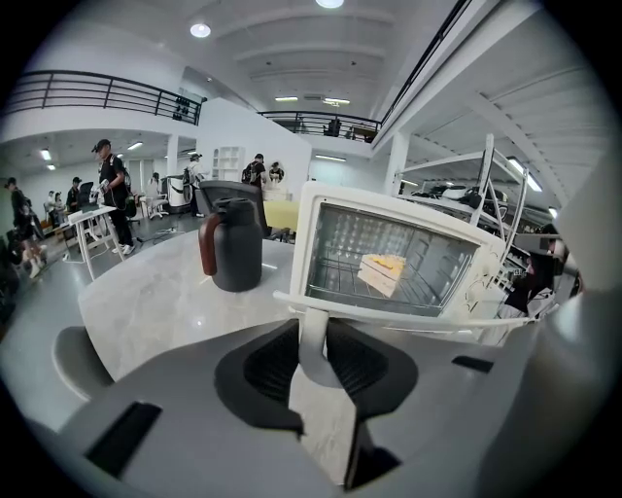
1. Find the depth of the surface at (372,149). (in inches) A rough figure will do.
~154 in
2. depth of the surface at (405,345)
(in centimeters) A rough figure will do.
~6 cm
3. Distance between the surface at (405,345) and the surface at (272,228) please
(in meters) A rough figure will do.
~1.64 m
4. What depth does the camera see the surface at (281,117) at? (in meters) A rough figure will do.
~3.95 m
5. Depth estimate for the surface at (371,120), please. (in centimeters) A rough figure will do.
~366 cm
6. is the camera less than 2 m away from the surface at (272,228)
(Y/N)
Y
